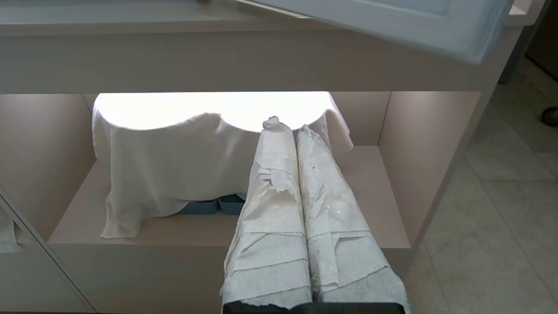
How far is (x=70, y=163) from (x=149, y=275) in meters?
0.348

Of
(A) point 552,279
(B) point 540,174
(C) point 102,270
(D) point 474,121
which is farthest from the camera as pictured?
(B) point 540,174

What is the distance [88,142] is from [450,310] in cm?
118.6

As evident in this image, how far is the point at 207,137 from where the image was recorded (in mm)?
690

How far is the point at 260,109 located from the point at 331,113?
149 millimetres

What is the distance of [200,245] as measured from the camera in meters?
0.761

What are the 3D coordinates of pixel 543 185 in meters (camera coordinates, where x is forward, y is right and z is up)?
(1.429, 1.080, -0.116)

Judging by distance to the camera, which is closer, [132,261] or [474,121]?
[474,121]

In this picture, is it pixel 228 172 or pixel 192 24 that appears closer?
pixel 192 24

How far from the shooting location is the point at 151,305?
0.961 metres

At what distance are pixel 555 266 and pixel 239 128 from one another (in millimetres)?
1221

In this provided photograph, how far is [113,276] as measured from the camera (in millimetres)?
851

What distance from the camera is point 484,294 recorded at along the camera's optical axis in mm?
1106

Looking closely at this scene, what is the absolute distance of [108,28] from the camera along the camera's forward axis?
0.420m

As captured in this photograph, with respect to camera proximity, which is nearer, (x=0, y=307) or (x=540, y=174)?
(x=0, y=307)

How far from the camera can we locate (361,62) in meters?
0.460

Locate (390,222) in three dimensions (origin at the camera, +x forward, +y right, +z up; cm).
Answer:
(80.9, 26.1, -15.3)

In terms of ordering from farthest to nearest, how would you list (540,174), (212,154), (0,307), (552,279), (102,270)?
1. (540,174)
2. (552,279)
3. (0,307)
4. (102,270)
5. (212,154)

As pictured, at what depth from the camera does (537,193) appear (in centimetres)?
140.2

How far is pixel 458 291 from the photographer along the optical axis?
1.110m

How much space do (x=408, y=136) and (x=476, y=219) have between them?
2.478 feet

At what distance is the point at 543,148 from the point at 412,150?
1.233 metres

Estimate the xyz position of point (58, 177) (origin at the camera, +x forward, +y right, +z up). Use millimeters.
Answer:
(796, -532, -49)
